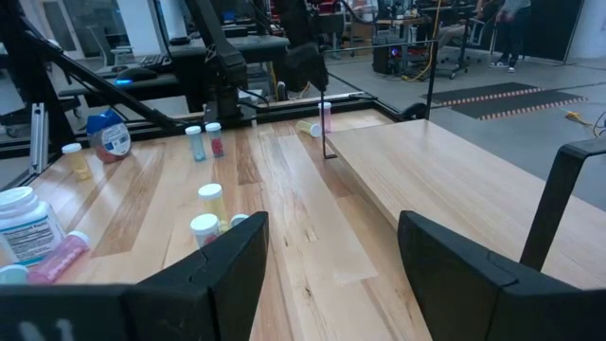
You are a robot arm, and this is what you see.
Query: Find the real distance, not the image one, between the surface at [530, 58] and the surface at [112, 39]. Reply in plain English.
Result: Between the surface at [530, 58] and the surface at [112, 39], the distance is 6.417 metres.
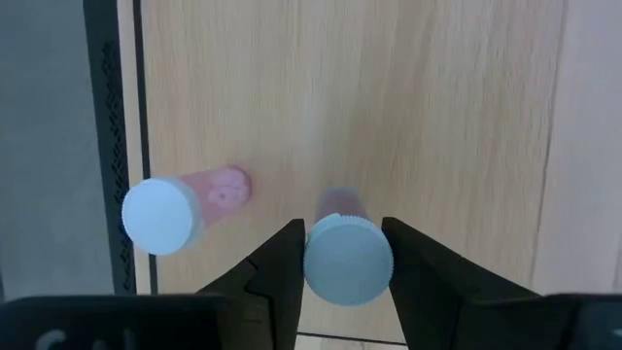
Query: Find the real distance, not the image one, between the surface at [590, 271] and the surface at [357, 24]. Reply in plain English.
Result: Between the surface at [590, 271] and the surface at [357, 24], the distance is 0.196 metres.
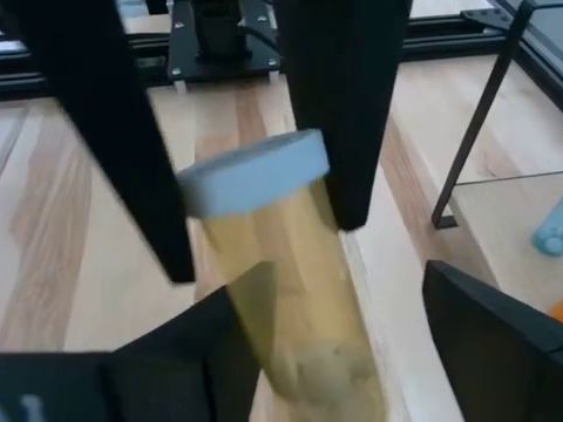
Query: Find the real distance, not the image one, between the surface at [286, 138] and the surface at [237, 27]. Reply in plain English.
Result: Between the surface at [286, 138] and the surface at [237, 27], the distance is 0.407 metres.
